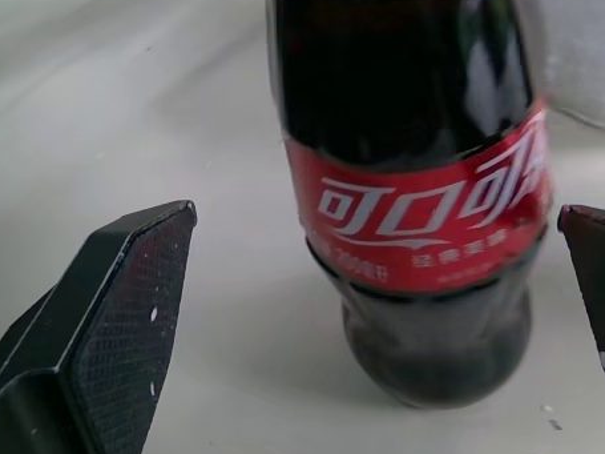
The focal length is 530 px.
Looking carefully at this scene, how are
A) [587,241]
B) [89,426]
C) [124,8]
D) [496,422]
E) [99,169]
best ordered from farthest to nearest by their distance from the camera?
[124,8]
[99,169]
[496,422]
[587,241]
[89,426]

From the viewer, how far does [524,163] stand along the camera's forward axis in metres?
0.092

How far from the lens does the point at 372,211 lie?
9.4 centimetres

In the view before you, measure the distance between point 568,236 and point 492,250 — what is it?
1.3 centimetres

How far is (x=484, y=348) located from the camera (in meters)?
0.139

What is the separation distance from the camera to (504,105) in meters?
0.085

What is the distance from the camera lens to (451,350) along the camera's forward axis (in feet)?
0.445

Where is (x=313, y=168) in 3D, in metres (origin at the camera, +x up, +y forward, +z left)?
(0.011, 0.095, -0.002)

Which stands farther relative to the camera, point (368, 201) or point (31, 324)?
point (368, 201)

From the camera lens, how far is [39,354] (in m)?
0.059

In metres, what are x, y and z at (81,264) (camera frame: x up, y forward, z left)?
(-0.005, 0.070, 0.029)

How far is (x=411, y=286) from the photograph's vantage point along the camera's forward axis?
0.340 ft

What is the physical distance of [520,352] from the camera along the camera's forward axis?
0.479 feet

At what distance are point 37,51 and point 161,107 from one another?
0.483 ft

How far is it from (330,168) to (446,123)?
0.069 ft

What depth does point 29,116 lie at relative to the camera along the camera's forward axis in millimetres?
303

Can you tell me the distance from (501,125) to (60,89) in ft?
0.969

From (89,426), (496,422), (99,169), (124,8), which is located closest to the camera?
(89,426)

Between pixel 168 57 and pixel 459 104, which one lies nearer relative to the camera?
pixel 459 104

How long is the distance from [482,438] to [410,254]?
0.068 meters

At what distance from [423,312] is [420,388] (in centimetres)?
4.1

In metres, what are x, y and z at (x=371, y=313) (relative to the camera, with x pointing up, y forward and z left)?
(-0.020, 0.124, -0.016)

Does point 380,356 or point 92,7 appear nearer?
point 380,356
